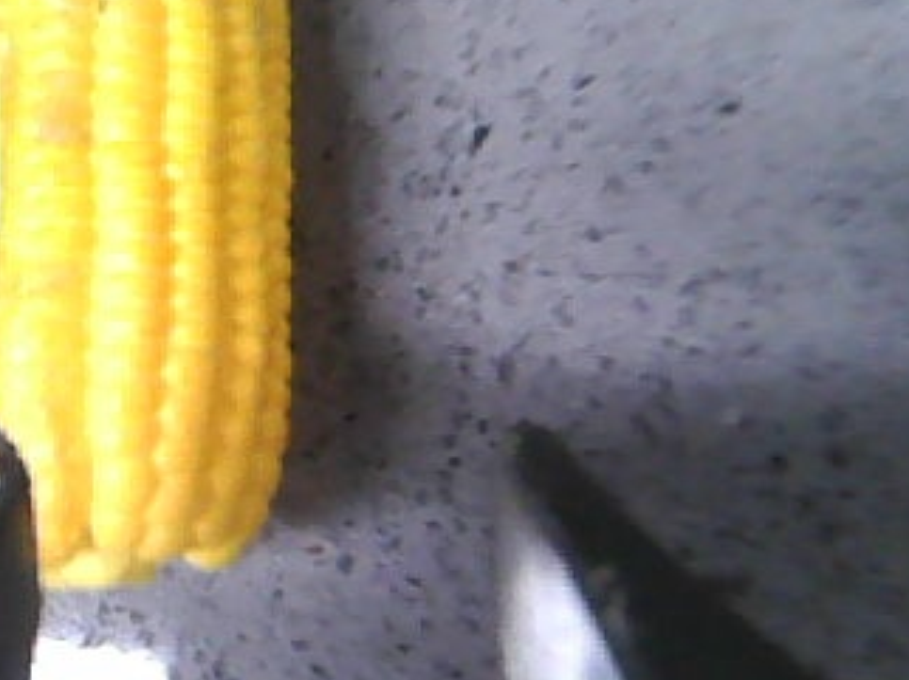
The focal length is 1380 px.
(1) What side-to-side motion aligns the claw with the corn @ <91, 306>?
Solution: Left 1.9 centimetres.
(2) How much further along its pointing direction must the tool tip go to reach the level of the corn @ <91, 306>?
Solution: 4.8 centimetres.
